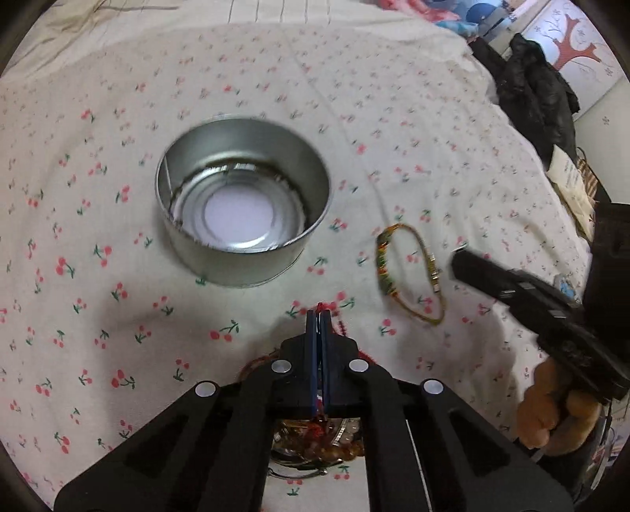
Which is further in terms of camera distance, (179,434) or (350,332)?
(350,332)

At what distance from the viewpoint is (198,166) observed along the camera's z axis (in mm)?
149

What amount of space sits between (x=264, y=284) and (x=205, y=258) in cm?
4.2

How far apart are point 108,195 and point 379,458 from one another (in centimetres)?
19.8

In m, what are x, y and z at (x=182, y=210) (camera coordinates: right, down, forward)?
(-0.089, -0.031, 0.145)

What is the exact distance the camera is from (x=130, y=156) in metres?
0.134

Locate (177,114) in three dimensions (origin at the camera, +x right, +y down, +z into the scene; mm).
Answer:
(-119, -124, 161)

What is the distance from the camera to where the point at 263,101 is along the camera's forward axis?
0.650ft

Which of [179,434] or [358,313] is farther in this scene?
[358,313]

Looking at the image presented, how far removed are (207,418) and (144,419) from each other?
0.094 m

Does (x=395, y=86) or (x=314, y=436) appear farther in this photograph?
(x=395, y=86)

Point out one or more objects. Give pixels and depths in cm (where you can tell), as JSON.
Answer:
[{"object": "empty round metal tin", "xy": [244, 268], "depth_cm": 12.7}, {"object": "red cord bracelet", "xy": [341, 326]}, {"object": "paper bag", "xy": [570, 184]}]

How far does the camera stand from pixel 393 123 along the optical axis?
229 millimetres

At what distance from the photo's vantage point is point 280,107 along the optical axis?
20.0cm

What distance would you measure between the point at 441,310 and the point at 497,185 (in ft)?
0.784

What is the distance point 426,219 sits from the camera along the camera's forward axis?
20.0cm

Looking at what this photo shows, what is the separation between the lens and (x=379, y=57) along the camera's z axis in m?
0.300

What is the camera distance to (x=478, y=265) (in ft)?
0.358
